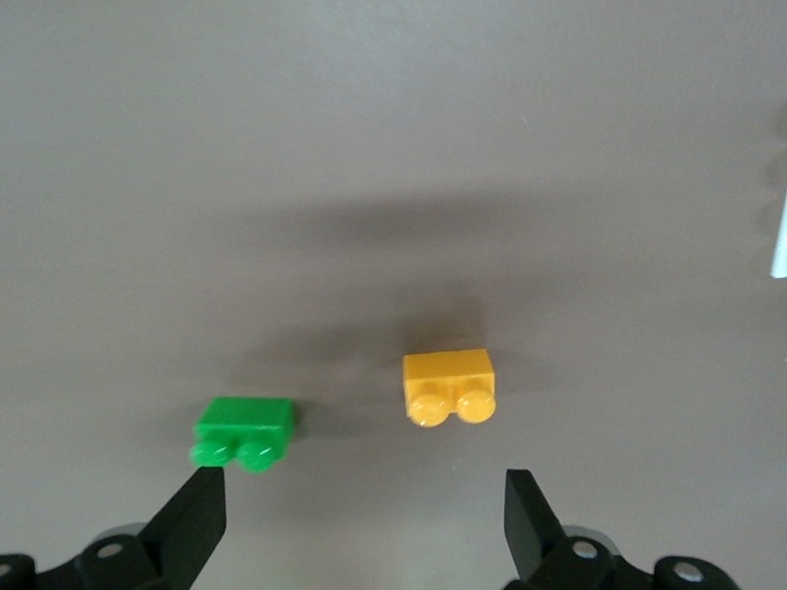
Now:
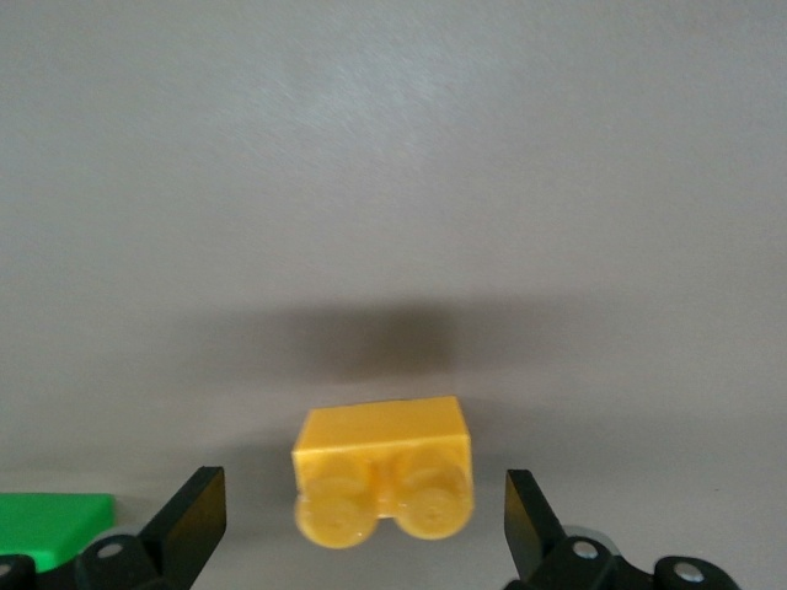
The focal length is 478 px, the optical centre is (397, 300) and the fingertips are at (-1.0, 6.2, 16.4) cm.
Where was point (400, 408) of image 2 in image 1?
[455, 356]
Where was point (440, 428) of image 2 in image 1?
[478, 368]
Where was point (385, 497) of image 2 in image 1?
[451, 402]
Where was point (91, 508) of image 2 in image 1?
[284, 406]
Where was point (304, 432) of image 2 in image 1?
[405, 370]
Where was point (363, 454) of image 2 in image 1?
[438, 381]
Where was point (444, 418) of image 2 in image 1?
[480, 362]
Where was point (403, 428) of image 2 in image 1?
[458, 368]
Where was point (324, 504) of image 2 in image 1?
[423, 406]
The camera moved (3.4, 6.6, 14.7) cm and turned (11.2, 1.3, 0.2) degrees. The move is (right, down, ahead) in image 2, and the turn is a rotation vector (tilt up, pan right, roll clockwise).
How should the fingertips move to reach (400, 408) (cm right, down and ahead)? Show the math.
In image 1: (455, 356)
Lens distortion: small
Without the rotation = (455, 356) rotated by (-11.2, -1.3, -0.2) degrees = (447, 454)
Shift in x = 447 - 400 = 47 px
Pixels from centre = 447 - 397 = 50 px
Depth = (focal length * move right - pixels from centre * move ahead) / shift = (478 * 3.4 - 50 * 14.7) / 47 = (1625.2 - 735) / 47 = 890.2 / 47 = 18.9 cm
Right of the camera = (x - centre x) * depth / focal length = (400 - 397) * 18.9 / 478 = 0.1 cm
Down from the camera = (y - centre y) * depth / focal length = (408 - 300) * 18.9 / 478 = 4.3 cm
From the fingertips = (right, down, depth) - fingertips = (0.1, 4.3, 18.9) - (-1.0, 6.2, 16.4) = (1.1, -1.9, 2.5) cm
Between the fingers? no
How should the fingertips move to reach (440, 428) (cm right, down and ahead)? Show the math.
In image 1: (478, 368)
Lens distortion: small
Without the rotation = (478, 368) rotated by (-11.2, -1.3, -0.2) degrees = (471, 467)
Shift in y = 467 - 428 = 39 px
Pixels from centre = 467 - 300 = 167 px
Depth = (focal length * move down - pixels from centre * move ahead) / shift = (478 * 6.6 - 167 * 14.7) / 39 = (3154.8 - 2454.9) / 39 = 699.9 / 39 = 17.9 cm
Right of the camera = (x - centre x) * depth / focal length = (440 - 397) * 17.9 / 478 = 1.6 cm
Down from the camera = (y - centre y) * depth / focal length = (428 - 300) * 17.9 / 478 = 4.8 cm
From the fingertips = (right, down, depth) - fingertips = (1.6, 4.8, 17.9) - (-1.0, 6.2, 16.4) = (2.6, -1.4, 1.5) cm
Between the fingers? no
